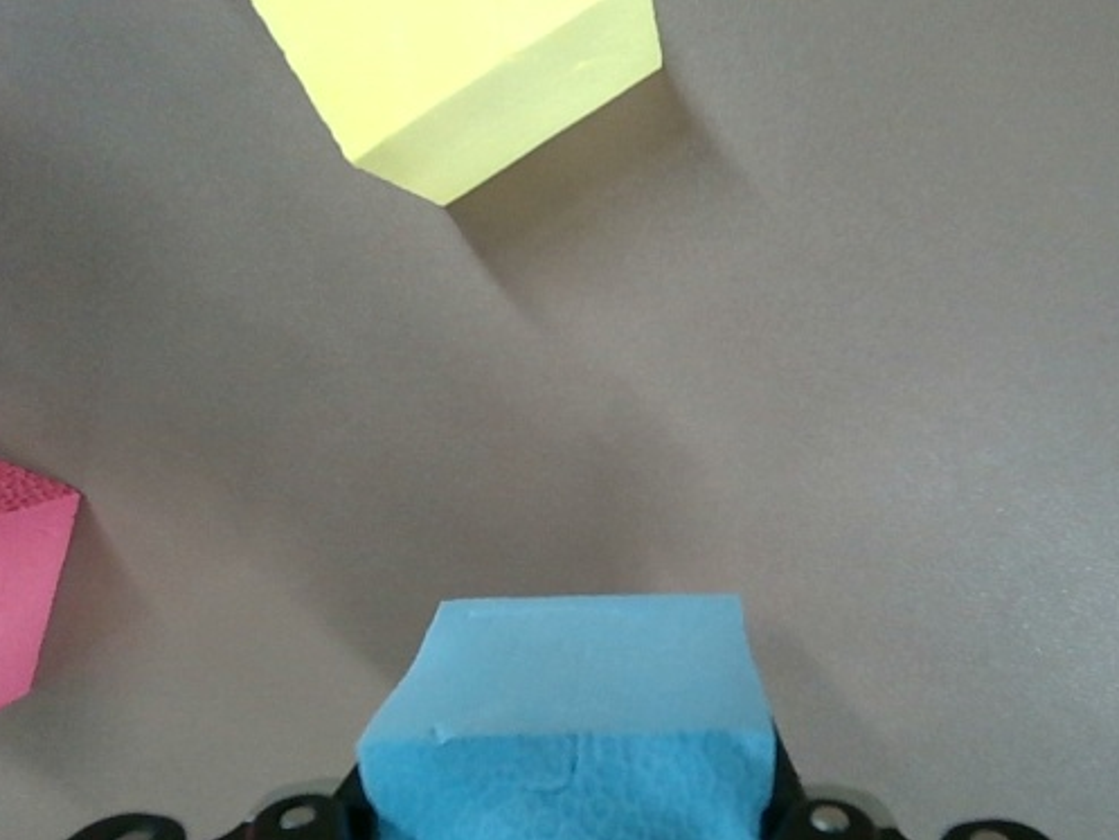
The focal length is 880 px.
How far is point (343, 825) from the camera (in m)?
0.11
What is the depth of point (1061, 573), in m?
0.21
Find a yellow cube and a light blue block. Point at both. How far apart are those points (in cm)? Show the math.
Yellow cube: pixel (449, 25), depth ≈ 14.8 cm
Light blue block: pixel (566, 762), depth ≈ 11.6 cm
Difference across the image ≈ 11.6 cm
Depth difference = 14.8 − 11.6 = 3.2 cm
Straight-line distance = √(difference across the image² + depth difference²) = √(11.6² + 3.2²) = 12.0 cm
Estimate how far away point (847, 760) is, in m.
0.22
